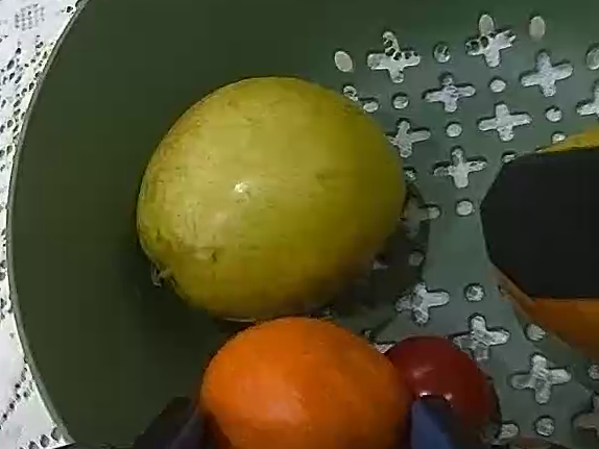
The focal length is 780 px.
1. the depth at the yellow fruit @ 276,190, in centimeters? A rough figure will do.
18
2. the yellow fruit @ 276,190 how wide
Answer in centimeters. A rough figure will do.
6
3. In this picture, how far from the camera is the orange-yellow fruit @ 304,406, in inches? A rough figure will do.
6
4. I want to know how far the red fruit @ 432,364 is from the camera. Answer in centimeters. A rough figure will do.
18
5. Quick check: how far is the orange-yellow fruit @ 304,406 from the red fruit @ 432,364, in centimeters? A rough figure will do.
5
